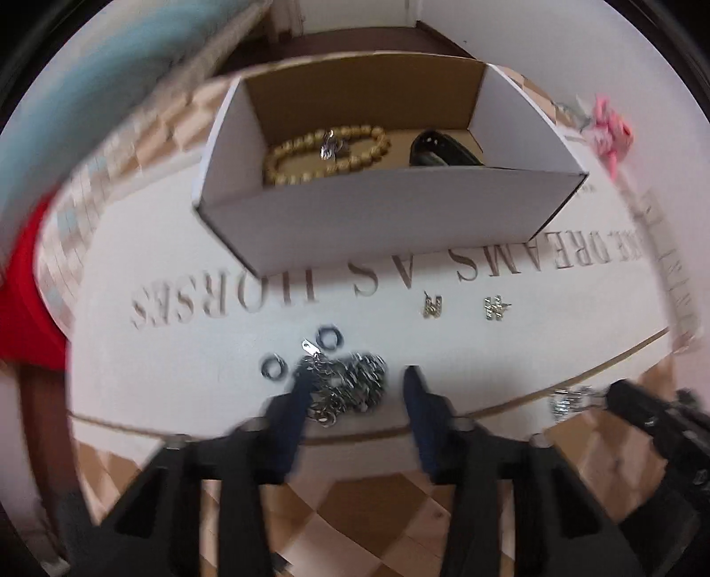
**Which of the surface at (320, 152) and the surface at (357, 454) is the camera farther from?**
surface at (320, 152)

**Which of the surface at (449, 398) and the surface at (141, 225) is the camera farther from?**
surface at (141, 225)

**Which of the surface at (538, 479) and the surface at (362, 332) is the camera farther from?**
surface at (362, 332)

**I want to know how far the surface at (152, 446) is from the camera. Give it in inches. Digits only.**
5

